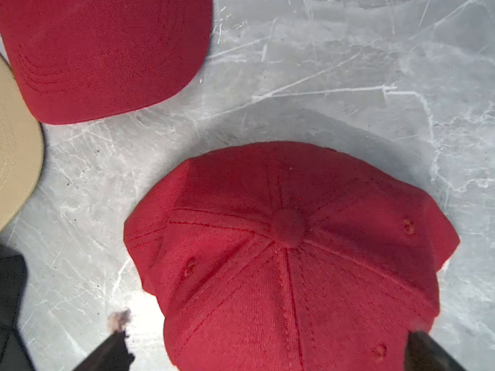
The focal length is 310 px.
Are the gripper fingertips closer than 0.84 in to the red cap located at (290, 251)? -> Nope.
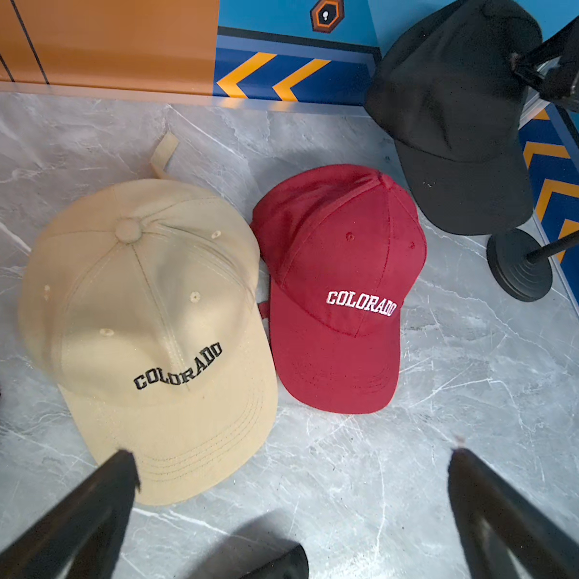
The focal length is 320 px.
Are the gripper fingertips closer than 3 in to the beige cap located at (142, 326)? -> Nope.
